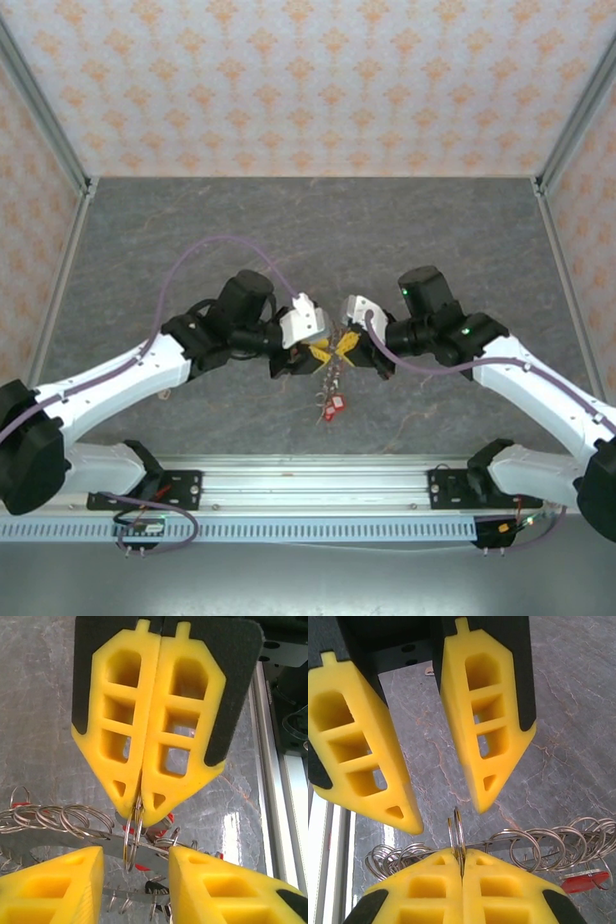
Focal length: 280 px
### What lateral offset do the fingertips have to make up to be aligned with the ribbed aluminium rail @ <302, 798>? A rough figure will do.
Right by 184 millimeters

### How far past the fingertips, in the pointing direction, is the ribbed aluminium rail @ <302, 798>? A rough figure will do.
183 millimeters

